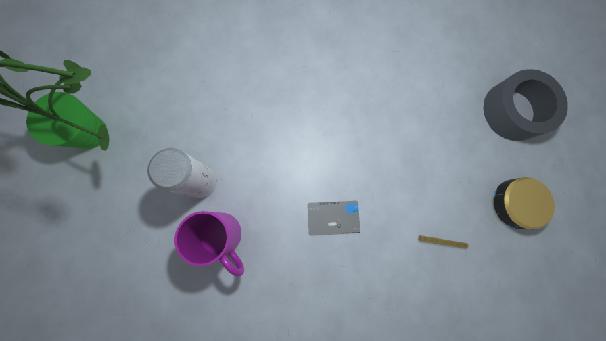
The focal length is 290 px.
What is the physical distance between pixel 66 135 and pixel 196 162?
0.200 metres

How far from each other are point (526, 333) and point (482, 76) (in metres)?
0.446

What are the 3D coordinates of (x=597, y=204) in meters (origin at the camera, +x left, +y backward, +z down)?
(-0.520, -0.513, 0.060)

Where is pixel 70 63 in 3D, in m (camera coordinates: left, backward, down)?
(0.302, -0.377, -0.138)

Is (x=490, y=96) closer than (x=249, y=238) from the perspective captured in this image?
No

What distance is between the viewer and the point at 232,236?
39.4cm

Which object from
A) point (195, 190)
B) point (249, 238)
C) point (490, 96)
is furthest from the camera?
point (490, 96)

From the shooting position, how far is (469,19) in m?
0.560

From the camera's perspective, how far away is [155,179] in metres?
0.348

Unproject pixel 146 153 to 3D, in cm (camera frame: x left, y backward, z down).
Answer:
(26.2, -48.6, -2.8)

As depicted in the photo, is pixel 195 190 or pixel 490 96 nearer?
pixel 195 190

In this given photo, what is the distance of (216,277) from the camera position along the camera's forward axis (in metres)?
0.460

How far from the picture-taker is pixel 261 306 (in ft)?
1.499

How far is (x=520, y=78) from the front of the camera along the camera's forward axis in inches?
19.33

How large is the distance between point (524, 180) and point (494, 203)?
0.058 metres

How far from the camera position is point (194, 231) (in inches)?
17.12

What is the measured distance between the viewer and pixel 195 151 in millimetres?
491

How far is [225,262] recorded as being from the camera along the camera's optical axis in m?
0.379

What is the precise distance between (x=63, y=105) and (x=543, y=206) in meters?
0.752

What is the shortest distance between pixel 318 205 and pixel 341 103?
18.5 centimetres

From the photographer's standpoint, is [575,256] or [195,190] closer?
[195,190]

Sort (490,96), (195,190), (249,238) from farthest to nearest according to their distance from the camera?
(490,96)
(249,238)
(195,190)

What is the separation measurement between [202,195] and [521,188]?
1.687 ft
